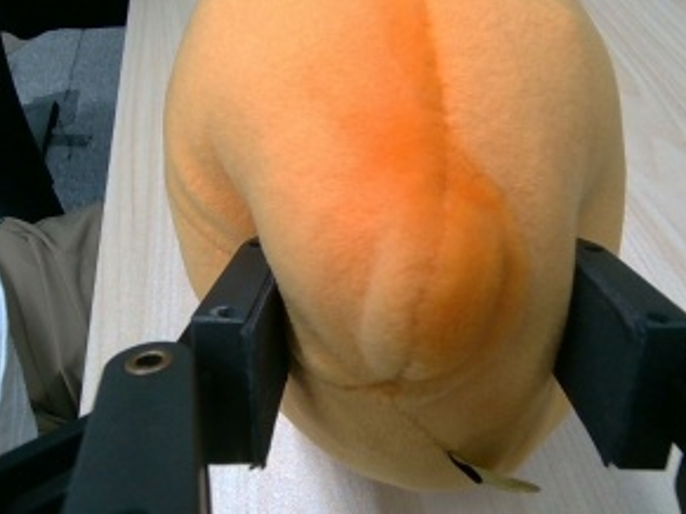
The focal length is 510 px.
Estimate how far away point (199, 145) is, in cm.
8.3
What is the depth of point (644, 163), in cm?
22.2
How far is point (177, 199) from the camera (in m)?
0.095
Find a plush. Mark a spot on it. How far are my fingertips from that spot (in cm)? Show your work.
Where the fingertips would meet: pixel (408, 261), depth ≈ 11.2 cm
Plush: pixel (394, 121), depth ≈ 6.8 cm
Forward = object depth − fingertip depth = 6.8 − 11.2 = -4.4 cm
Right of the fingertips ≈ -0.5 cm
Down from the fingertips ≈ -2.1 cm
Total distance = √(forward² + right² + down²) = √((-4.4)² + (-0.5)² + (-2.1)²) = 4.9 cm
